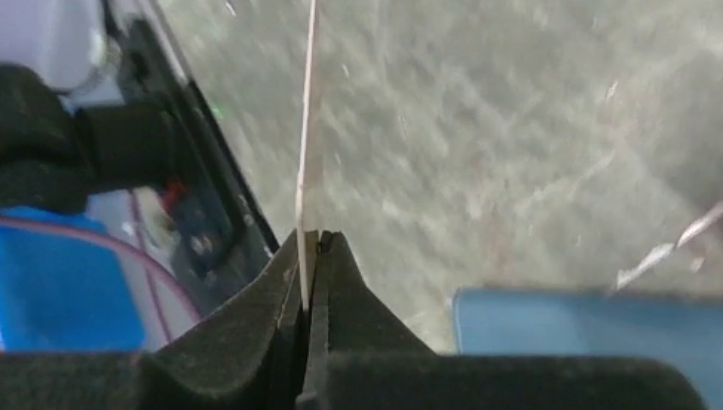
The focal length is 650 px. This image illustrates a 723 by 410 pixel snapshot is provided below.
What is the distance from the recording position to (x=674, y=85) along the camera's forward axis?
193 mm

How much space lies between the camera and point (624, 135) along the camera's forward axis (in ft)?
0.681

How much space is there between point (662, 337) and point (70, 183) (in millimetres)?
327

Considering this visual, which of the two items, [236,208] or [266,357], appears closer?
[266,357]

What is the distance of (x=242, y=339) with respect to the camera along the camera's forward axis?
8.4 cm

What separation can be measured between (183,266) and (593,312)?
33.8cm

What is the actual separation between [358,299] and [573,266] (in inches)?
5.95

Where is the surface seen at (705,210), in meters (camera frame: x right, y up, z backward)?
(0.102, -0.001, -0.193)

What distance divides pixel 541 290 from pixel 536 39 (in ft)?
0.301

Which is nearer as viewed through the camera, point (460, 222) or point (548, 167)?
point (548, 167)

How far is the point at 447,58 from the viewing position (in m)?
0.258

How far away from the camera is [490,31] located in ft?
0.786

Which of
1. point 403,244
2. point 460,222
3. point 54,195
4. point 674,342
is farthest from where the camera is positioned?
point 54,195

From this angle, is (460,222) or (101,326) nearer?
(460,222)

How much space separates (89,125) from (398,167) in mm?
220

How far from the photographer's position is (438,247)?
0.920ft

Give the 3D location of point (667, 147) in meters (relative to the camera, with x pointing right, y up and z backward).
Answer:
(0.093, 0.018, -0.198)

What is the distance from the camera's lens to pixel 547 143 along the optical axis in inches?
9.06

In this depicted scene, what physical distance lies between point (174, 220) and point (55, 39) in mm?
321

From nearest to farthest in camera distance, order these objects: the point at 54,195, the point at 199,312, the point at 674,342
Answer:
the point at 674,342 → the point at 54,195 → the point at 199,312

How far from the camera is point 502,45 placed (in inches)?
9.32

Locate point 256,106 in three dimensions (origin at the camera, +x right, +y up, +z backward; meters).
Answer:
(-0.063, 0.058, -0.376)

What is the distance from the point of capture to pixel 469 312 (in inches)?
9.98
